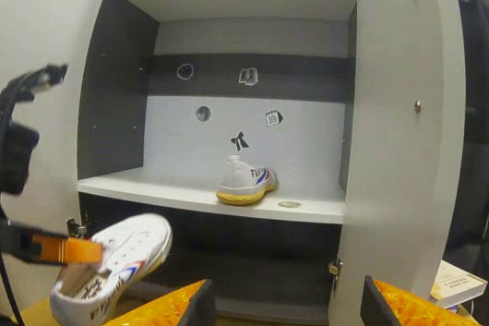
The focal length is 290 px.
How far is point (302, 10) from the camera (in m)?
0.576
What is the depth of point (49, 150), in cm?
34.6
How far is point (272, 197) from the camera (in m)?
0.499
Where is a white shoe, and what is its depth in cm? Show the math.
Position in the image: (246, 180)
Edge pixels: (222, 175), (265, 192)
Size in pixels = sqrt((265 - 222)^2 + (192 - 175)^2) = 46 px
True size ≈ 6.9 cm
Depth = focal length * true size / size in pixels = 290 * 6.9 / 46 = 43.5 cm
